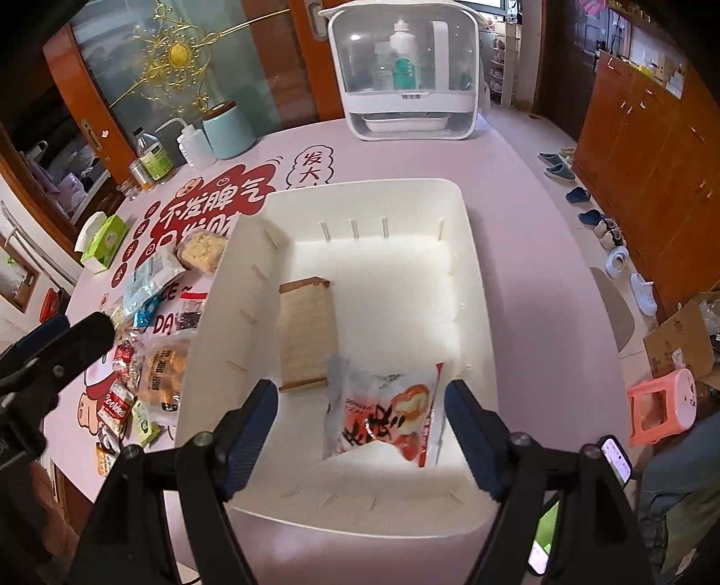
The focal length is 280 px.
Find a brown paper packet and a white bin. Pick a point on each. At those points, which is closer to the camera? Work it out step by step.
Brown paper packet: at (307, 330), depth ≈ 28.3 cm
White bin: at (473, 251), depth ≈ 21.1 cm
Comparison: 21.1 < 28.3
Answer: white bin
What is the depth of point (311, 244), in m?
0.352
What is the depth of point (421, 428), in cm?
19.2
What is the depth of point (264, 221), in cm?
31.9
